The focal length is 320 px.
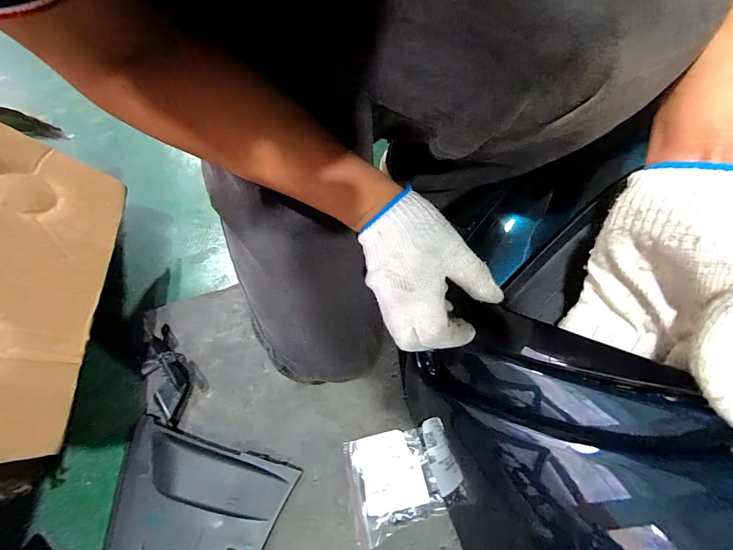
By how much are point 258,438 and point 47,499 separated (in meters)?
0.275

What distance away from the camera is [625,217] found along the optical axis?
8.23 inches

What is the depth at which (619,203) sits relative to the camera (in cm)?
21.5

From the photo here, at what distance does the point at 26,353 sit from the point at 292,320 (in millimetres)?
297

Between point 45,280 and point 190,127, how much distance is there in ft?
1.032

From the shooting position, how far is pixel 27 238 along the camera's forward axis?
1.343 ft

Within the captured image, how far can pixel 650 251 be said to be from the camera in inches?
7.81

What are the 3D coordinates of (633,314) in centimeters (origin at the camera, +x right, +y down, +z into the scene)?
(18.0, 2.7, 21.9)

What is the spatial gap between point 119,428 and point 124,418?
14mm

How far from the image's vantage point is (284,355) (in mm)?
393

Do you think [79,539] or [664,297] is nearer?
[664,297]

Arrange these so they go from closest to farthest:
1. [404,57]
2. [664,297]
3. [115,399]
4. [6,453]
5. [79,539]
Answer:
[664,297]
[404,57]
[6,453]
[79,539]
[115,399]

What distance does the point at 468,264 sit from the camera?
11.14 inches

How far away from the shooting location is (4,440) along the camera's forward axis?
0.316m

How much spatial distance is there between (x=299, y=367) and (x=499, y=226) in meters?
0.294

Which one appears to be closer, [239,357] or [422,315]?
[422,315]

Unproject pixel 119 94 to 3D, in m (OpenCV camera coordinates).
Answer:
(-0.184, -0.135, 0.242)

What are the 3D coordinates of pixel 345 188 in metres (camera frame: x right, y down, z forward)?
(-0.017, -0.072, 0.273)

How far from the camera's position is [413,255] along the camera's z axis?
26.5 centimetres

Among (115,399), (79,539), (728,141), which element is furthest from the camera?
(115,399)

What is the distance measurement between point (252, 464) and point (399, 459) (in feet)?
0.599

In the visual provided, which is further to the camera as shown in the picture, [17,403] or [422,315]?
[17,403]

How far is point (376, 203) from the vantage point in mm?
278
